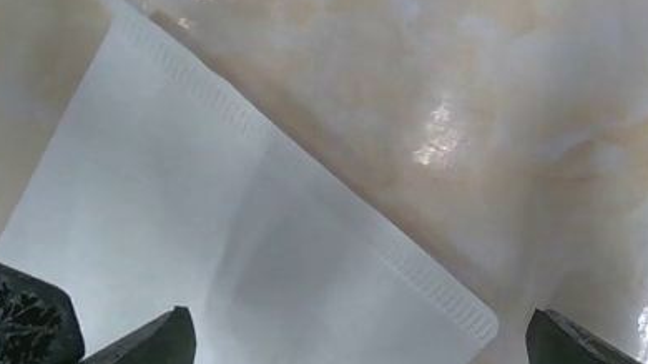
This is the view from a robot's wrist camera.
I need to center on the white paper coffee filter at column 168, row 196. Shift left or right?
left
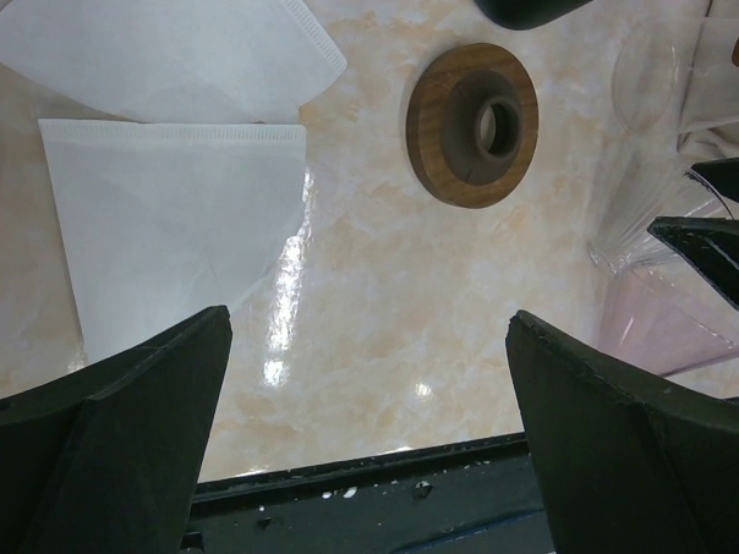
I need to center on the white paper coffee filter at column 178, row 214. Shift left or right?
left
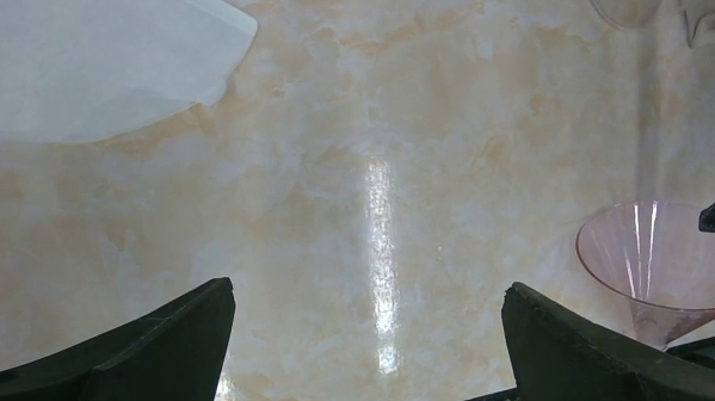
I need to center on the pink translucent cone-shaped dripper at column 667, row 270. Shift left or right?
right
